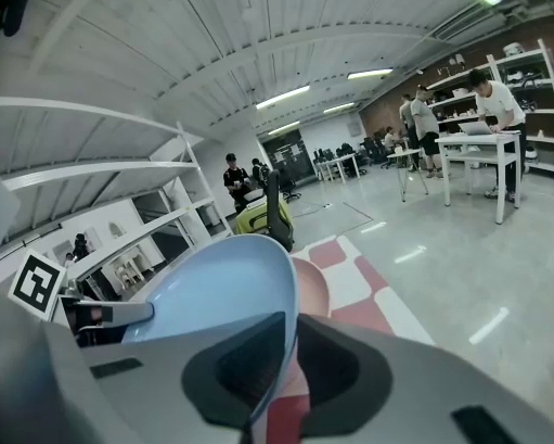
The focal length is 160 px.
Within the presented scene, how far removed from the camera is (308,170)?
547.4cm

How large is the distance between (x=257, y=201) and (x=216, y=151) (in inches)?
150.02

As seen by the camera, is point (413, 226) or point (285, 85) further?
point (285, 85)

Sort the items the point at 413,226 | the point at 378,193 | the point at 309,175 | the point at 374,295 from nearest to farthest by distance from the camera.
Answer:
the point at 374,295
the point at 413,226
the point at 378,193
the point at 309,175

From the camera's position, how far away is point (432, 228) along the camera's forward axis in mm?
1231

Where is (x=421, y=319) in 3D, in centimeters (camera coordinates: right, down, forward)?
(83.8, 56.1, 64.7)

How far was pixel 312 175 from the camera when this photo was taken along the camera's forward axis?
18.066ft

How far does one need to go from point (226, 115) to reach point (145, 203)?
3633mm

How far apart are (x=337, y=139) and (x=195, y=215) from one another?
17.388 feet

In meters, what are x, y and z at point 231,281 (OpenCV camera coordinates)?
(-0.055, 0.071, 0.186)

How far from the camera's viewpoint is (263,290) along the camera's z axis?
156mm

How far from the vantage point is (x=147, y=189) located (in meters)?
1.559

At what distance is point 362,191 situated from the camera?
312.7 cm

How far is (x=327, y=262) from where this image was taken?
0.272m

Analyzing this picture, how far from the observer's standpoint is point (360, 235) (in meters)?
1.734

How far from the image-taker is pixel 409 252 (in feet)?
3.756

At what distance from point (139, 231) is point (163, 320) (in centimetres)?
87.0

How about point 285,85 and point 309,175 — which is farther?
point 309,175

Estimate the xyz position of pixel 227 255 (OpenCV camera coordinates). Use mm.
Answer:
(-65, 43, 206)

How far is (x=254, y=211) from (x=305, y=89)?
9.590 ft

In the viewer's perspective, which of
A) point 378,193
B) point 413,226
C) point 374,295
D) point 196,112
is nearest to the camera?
point 374,295

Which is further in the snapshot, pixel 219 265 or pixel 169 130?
pixel 169 130

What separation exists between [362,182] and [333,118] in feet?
9.929
